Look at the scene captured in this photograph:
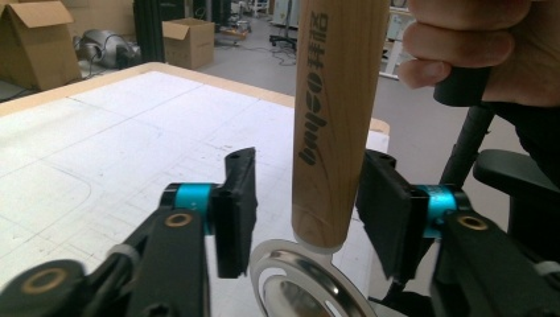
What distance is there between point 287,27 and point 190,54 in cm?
215.0

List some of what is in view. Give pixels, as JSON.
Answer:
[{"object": "shiny metal ring", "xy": [297, 278]}]

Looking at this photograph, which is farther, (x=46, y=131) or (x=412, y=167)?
(x=412, y=167)

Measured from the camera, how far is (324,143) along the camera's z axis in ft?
0.273

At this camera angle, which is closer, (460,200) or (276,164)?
(460,200)

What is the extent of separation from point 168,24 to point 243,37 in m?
1.594

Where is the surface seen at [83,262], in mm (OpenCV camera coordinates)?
(-157, 83, 227)

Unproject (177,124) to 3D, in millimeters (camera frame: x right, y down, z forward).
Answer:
(-155, -51, 431)

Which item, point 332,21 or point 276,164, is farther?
point 276,164

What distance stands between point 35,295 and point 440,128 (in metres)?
2.510

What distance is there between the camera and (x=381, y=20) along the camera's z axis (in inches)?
2.75

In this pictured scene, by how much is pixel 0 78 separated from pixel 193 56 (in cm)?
134.5

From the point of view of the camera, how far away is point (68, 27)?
72.98 inches

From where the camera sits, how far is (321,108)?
0.260ft

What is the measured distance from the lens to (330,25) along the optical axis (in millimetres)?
70

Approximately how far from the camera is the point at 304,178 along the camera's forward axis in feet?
0.301

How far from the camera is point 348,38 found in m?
0.070

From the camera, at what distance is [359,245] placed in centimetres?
27.8
